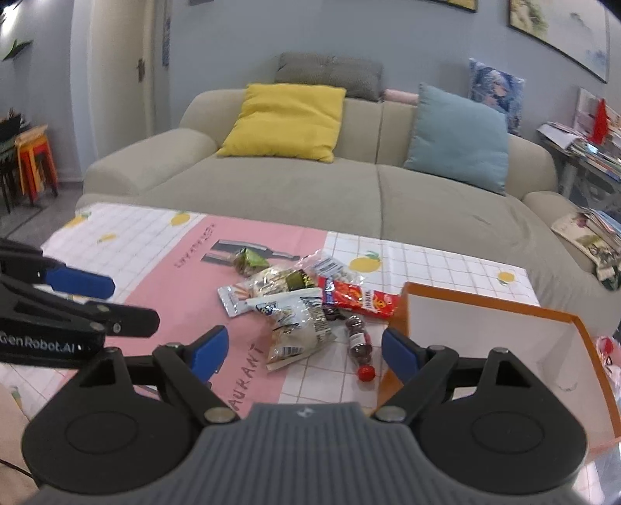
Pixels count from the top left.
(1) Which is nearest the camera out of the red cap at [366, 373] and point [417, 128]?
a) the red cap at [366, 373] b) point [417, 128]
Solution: a
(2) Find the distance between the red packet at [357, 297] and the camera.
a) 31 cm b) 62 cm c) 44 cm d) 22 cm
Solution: c
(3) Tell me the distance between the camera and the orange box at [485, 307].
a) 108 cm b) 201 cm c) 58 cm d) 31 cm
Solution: d
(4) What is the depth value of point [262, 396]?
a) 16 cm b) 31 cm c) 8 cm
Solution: b
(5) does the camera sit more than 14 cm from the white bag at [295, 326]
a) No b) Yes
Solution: b
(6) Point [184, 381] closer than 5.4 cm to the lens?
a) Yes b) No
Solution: b
